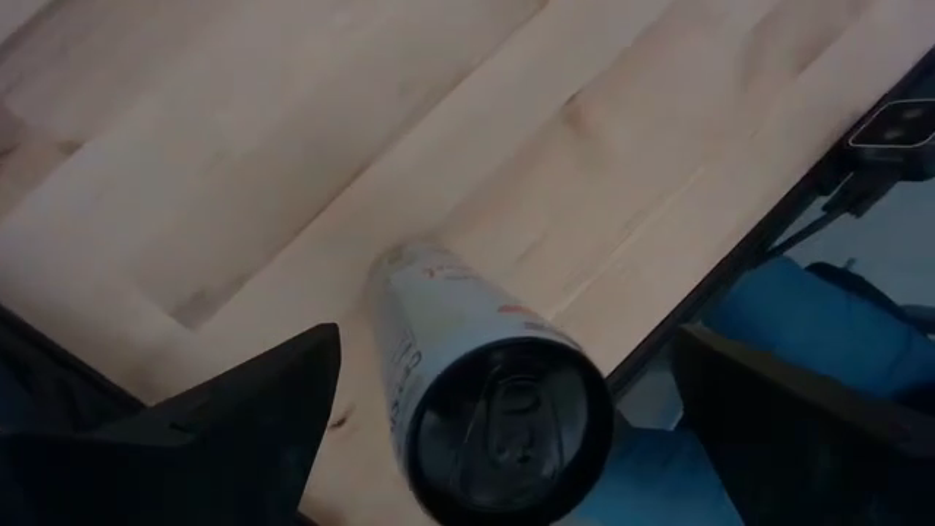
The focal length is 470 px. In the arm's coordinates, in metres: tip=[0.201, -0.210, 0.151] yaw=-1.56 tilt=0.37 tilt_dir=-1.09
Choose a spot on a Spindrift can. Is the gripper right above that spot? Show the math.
Spindrift can: pixel (498, 396)
Going straight down, the gripper lands at: (498, 337)
Error right in the image ~ 0.000 m
Error up in the image ~ -0.015 m
Image right, in the arm's axes = (cos(yaw), sin(yaw)) = (cos(-1.56), sin(-1.56)) = (0.011, -1.000)
Image up, in the arm's axes = (-sin(yaw), cos(yaw)) = (1.000, 0.011)
Move = error right * image right + error up * image up = 0.000 * (0.011, -1.000) + (-0.015) * (1.000, 0.011) = (-0.015, 0.000) m
New position = tip + move = (0.201, -0.210) + (-0.015, 0.000) = (0.186, -0.210) m
Distance to move = sqrt((-0.015)**2 + 0.000**2) = 0.015 m
Lined up (within 0.02 m)? 0.015 < 0.02, so yes
